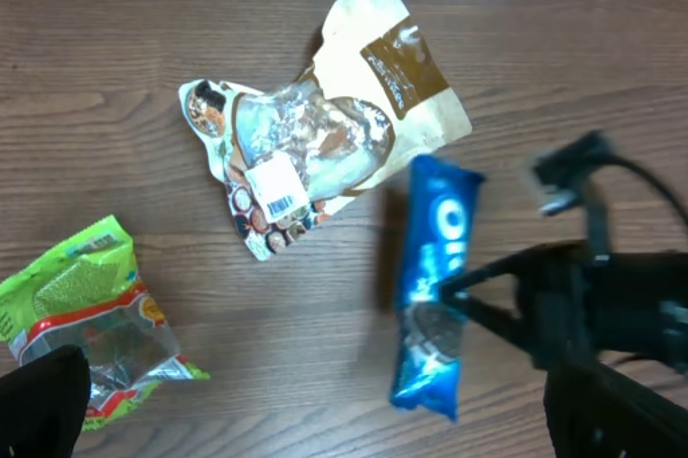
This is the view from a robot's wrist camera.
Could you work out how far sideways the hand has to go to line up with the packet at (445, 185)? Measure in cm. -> right by 10.0
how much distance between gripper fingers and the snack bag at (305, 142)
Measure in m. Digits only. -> 0.265
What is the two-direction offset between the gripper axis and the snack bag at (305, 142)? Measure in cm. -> left by 0.5, down by 2.5
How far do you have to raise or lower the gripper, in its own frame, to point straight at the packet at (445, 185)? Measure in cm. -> down by 4.9
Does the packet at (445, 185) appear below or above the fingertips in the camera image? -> above
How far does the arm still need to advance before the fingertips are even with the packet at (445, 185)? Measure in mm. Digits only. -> 232
